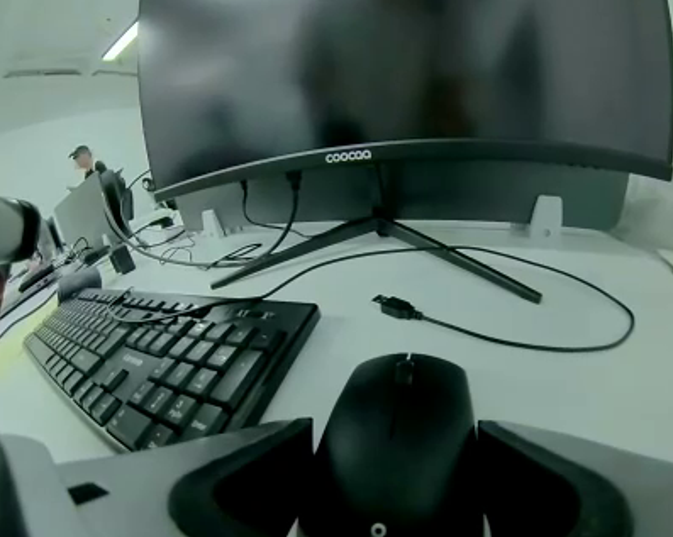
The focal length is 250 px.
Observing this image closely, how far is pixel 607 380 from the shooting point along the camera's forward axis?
0.08m

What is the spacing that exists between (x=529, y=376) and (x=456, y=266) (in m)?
0.14

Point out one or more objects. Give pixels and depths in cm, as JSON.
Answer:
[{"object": "black keyboard", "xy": [168, 353], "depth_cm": 15.7}, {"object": "black Lenovo mouse", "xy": [394, 487], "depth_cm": 6.7}]

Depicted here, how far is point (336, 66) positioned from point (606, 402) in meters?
0.31

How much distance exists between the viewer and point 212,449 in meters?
0.07

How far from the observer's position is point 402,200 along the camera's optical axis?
1.121 feet

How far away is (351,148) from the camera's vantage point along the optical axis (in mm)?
225

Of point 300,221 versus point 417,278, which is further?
point 300,221

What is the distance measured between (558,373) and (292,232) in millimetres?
379

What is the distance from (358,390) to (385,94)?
224 millimetres

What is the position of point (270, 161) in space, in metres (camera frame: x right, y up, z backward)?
(-0.070, 0.109, -0.260)

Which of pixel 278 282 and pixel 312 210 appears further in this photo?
pixel 312 210

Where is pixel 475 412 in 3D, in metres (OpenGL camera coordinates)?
(0.064, -0.069, -0.098)

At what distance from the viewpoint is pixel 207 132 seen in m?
0.28

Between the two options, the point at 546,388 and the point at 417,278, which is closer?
the point at 546,388

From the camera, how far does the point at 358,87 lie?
202 millimetres

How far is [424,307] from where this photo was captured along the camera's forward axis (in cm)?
18.4

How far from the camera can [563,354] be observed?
0.11 m
